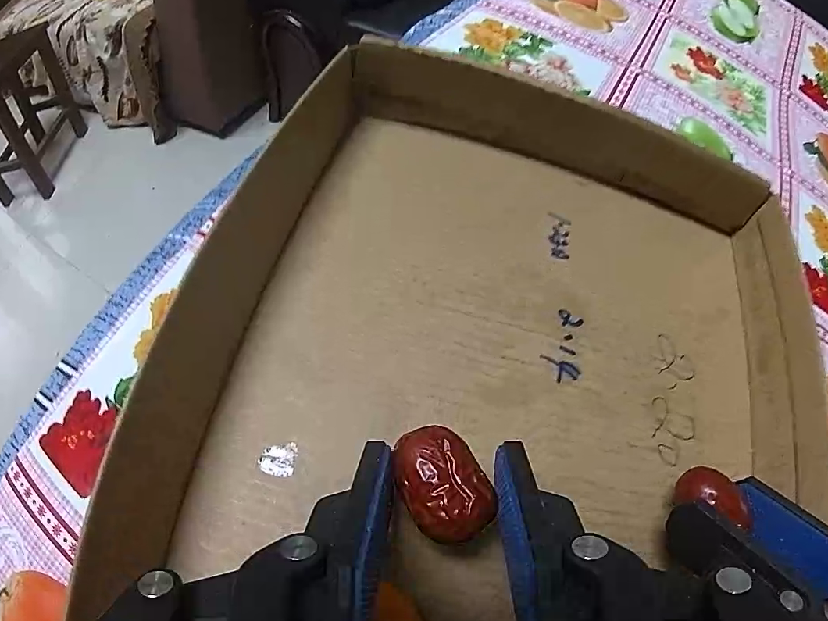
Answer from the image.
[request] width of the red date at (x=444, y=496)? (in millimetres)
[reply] 21 millimetres
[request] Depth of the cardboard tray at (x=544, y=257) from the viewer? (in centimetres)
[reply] 17.8 centimetres
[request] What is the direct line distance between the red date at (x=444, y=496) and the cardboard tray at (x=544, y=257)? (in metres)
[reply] 0.103 metres
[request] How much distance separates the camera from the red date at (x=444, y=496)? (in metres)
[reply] 0.110 metres
